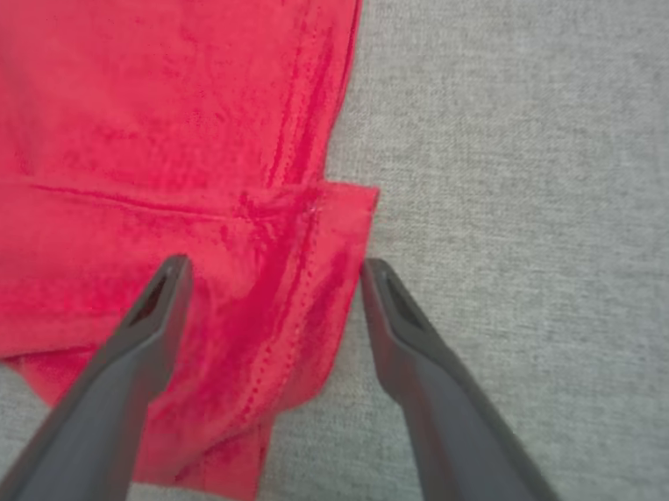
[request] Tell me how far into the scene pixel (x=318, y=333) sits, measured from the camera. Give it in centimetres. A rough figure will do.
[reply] About 11 centimetres
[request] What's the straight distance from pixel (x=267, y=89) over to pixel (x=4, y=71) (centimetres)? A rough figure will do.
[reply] About 11 centimetres
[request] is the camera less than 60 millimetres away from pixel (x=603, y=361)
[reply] Nope
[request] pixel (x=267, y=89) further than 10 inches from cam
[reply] Nope
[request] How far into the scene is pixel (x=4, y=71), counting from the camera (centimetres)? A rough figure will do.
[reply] About 15 centimetres
